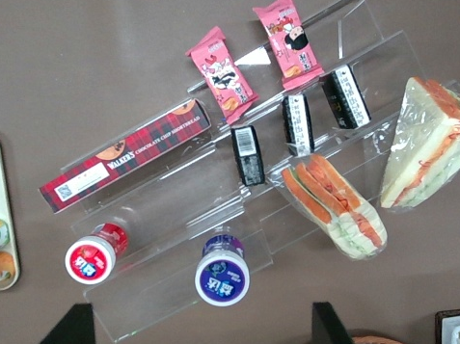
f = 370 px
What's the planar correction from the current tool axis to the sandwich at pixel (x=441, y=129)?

200 millimeters to the right, 74 millimeters up.

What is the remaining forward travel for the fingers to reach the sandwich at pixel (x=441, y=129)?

192 millimeters.

